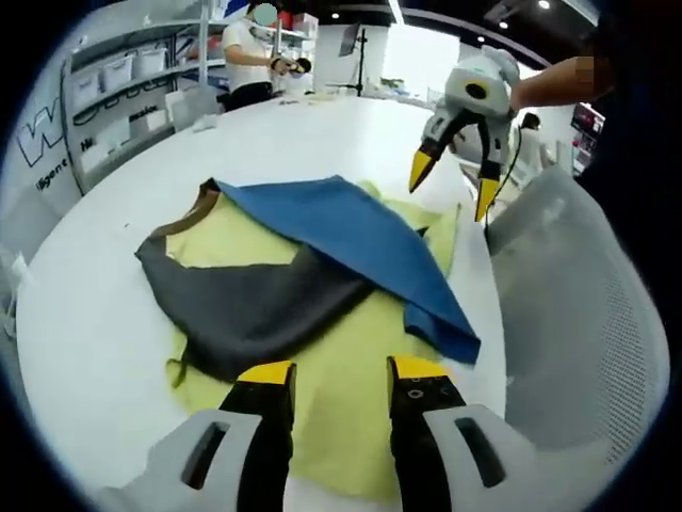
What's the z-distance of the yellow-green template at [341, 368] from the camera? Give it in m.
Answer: I'd say 0.164 m.
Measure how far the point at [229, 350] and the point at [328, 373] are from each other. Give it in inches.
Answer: About 3.1 in.
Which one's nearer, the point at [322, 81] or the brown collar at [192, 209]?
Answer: I'd say the brown collar at [192, 209].
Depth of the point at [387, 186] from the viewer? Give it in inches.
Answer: Depth: 15.2 in.
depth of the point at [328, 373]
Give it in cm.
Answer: It's about 16.0 cm away.
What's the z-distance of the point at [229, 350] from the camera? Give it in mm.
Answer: 147 mm or so.
